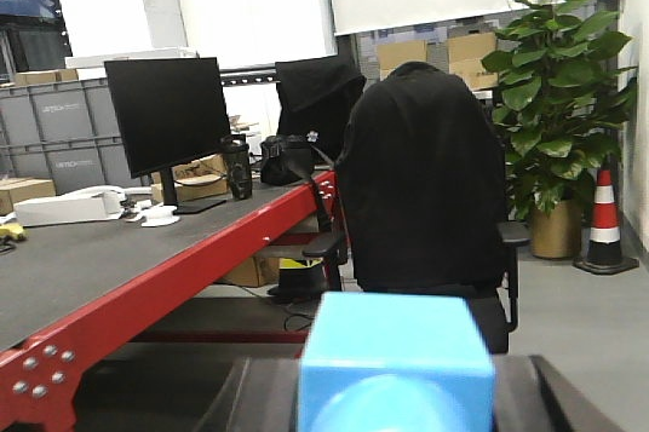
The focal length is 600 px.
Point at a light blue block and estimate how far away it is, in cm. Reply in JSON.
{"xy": [394, 427], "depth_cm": 7.9}
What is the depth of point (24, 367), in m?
0.911
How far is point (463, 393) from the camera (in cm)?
8.9
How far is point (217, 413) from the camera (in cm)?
9.4
